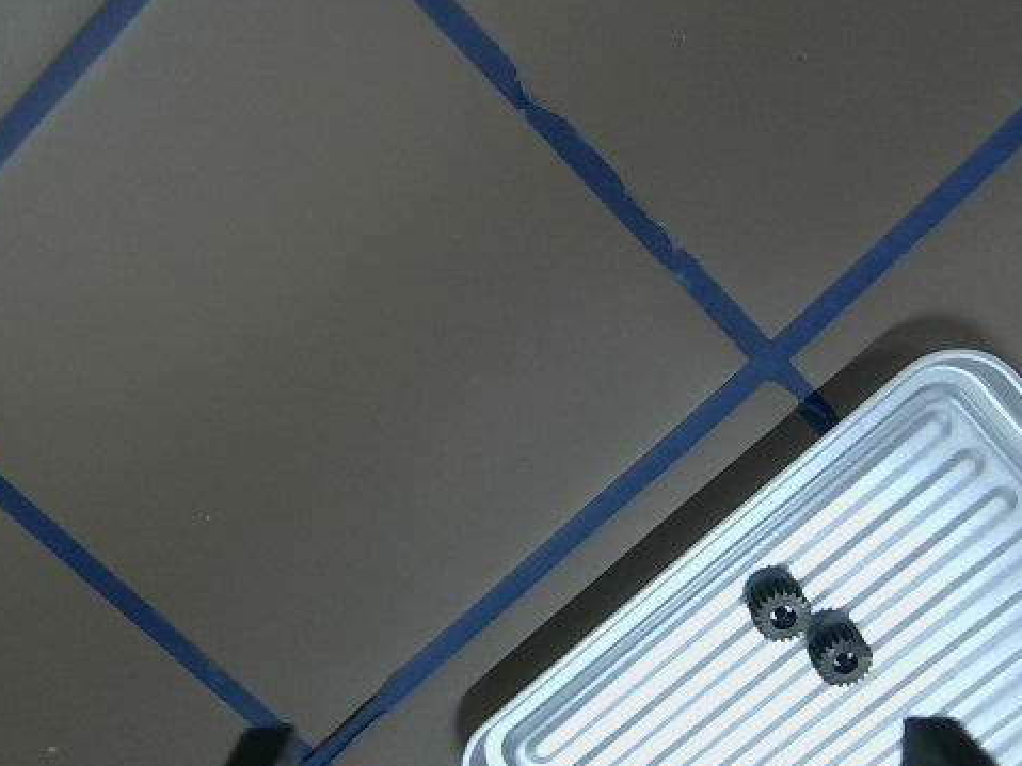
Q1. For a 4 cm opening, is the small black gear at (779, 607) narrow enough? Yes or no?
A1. yes

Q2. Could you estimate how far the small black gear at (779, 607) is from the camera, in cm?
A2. approx. 36.6 cm

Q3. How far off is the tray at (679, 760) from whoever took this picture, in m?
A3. approx. 0.394 m

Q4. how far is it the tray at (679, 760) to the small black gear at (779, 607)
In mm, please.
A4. approx. 80 mm

